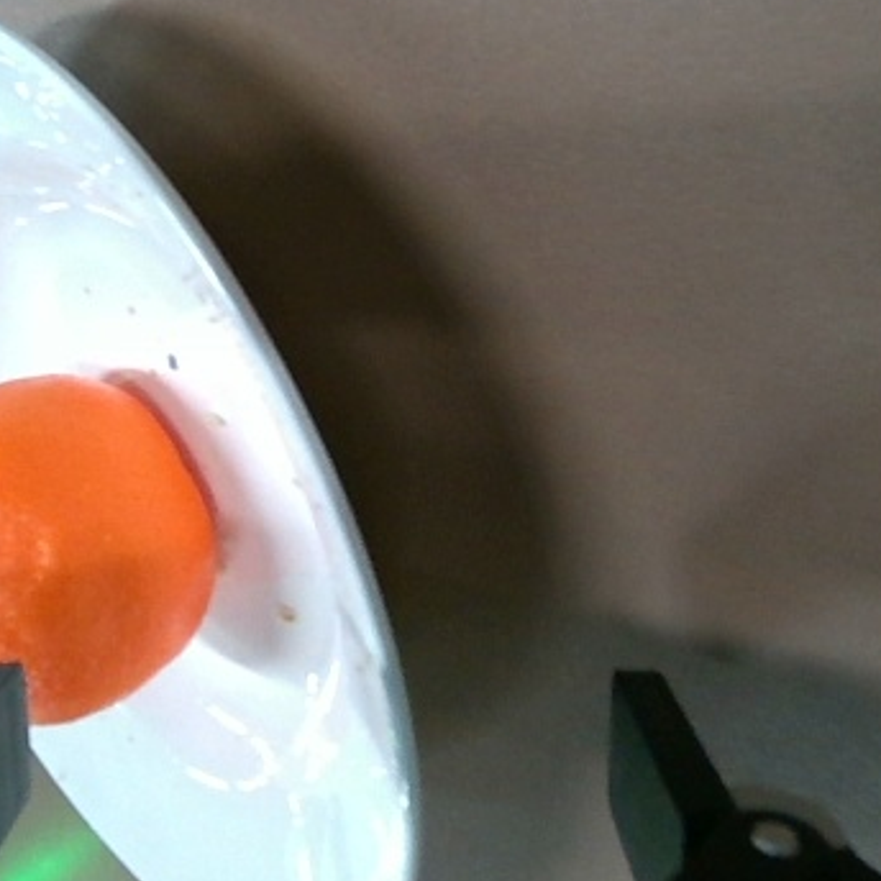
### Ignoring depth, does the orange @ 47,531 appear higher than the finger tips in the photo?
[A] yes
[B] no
A

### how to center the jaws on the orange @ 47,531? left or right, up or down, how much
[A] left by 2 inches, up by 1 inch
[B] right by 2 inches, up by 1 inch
A

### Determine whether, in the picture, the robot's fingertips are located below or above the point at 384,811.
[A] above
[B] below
A

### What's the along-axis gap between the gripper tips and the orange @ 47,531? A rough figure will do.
1 inch

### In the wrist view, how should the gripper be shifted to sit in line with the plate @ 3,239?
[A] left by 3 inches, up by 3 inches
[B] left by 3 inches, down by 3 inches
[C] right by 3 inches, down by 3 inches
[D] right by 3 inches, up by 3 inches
A

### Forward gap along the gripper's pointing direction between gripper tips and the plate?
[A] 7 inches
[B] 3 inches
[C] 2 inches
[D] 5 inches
B

